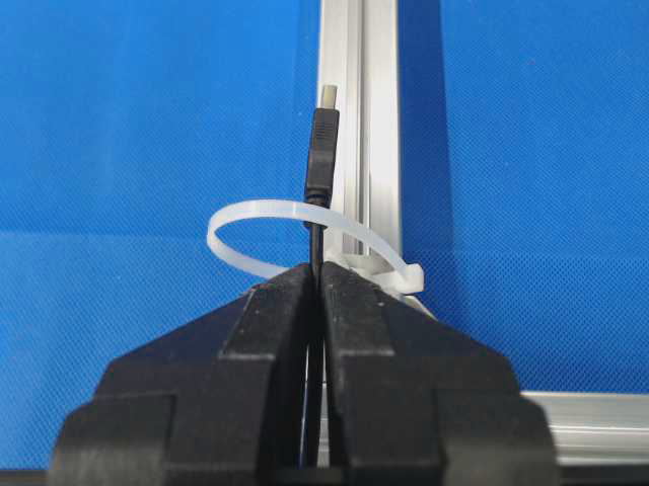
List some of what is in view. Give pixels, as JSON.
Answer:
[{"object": "wire", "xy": [321, 152]}]

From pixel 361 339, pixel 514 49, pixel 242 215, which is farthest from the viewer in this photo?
pixel 514 49

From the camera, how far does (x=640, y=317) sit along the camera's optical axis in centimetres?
23.3

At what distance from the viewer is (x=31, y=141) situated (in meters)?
0.270

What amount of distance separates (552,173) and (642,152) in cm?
3.8

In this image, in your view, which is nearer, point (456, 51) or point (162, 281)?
point (162, 281)

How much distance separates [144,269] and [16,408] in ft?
0.208

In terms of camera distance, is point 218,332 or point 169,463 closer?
point 169,463

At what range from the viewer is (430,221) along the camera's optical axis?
0.823 feet

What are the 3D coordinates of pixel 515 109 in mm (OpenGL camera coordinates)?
(81, 59, -272)

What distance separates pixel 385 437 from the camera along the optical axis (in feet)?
0.224

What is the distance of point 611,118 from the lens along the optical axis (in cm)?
26.9

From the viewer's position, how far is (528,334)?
23.1cm

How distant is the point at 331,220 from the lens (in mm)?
168

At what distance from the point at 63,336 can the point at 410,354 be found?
0.593 ft

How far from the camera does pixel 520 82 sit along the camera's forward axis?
0.914ft

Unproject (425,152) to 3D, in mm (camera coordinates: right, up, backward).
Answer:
(42, 40, -264)

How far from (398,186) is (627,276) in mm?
91
